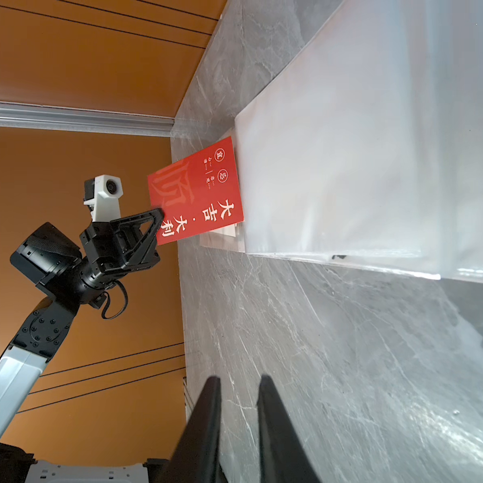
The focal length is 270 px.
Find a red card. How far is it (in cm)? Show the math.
Location: (193, 188)
Endpoints: (185, 158), (206, 231)
Apparent span = sqrt((206 - 185)**2 + (231 - 158)**2) = 76 px
Real span ~ 9.2 cm
Depth = focal length * real span / apparent span = 270 * 9.2 / 76 = 32.7 cm
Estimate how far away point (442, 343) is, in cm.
14.1
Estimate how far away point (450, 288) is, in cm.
13.6
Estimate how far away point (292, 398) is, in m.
0.28
